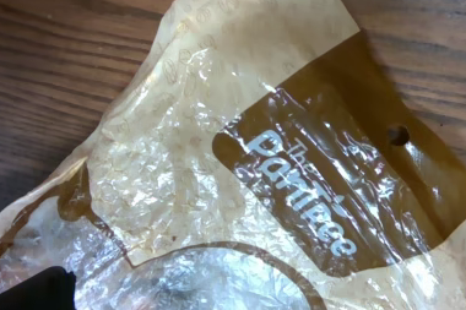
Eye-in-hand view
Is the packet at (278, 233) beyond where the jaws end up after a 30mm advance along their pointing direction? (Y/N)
Y

